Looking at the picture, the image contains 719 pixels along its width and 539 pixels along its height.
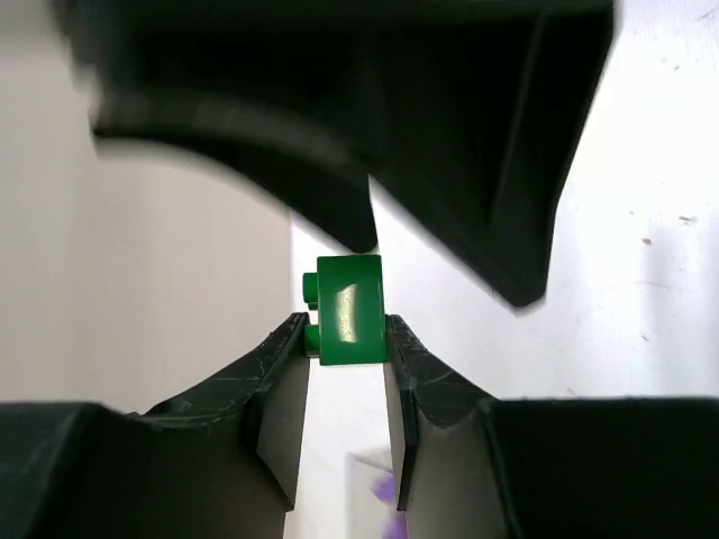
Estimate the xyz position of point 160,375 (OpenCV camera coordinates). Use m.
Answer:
(-0.247, 0.122, 0.533)

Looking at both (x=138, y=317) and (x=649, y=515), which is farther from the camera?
(x=138, y=317)

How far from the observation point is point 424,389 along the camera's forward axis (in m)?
0.08

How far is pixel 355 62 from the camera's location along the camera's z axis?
0.238 ft

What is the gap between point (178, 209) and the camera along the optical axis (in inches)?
22.49

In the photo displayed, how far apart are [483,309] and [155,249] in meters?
0.40

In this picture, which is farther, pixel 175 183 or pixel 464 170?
pixel 175 183

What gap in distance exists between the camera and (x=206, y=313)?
580mm

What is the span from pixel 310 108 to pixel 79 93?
0.58 meters

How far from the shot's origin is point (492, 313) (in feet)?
1.35

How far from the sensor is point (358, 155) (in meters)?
0.08

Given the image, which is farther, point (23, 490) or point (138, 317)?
point (138, 317)

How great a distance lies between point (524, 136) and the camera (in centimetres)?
10.7

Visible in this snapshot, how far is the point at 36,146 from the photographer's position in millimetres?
478

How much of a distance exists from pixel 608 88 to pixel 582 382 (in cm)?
23.3

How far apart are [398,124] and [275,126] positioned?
0.081 feet

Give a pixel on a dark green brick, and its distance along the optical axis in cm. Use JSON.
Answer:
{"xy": [346, 309], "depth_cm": 12.6}

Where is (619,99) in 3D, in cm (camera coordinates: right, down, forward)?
(19.8, -13.6, 33.6)
